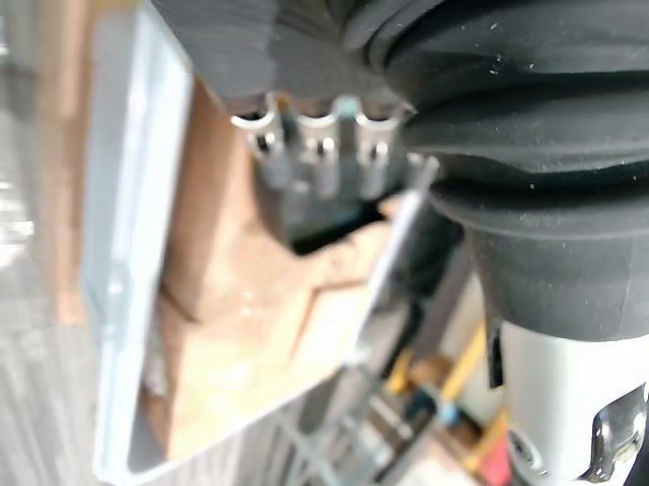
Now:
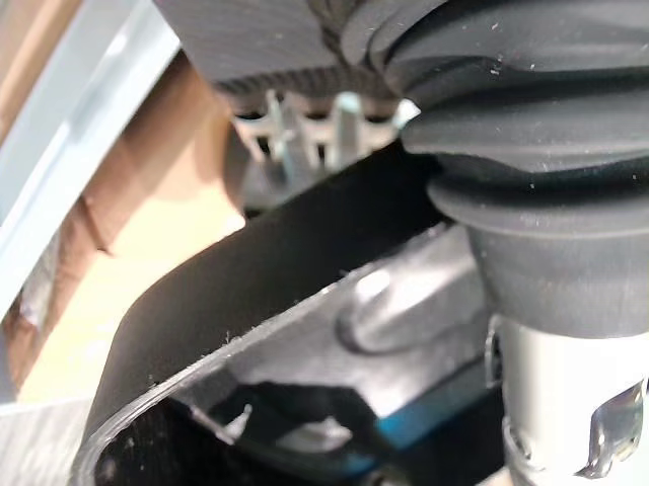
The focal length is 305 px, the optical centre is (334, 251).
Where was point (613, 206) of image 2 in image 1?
on the gripper
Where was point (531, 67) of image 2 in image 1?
on the gripper
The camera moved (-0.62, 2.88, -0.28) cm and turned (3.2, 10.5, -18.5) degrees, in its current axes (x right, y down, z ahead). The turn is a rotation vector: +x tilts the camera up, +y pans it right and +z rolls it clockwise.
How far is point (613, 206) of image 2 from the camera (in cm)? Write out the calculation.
In image 1: it moves with the camera, so can't triangulate
Depth by eye ≈ 5.4 cm
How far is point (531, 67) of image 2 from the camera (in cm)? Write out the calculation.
In image 1: it moves with the camera, so can't triangulate
Depth by eye ≈ 5.1 cm
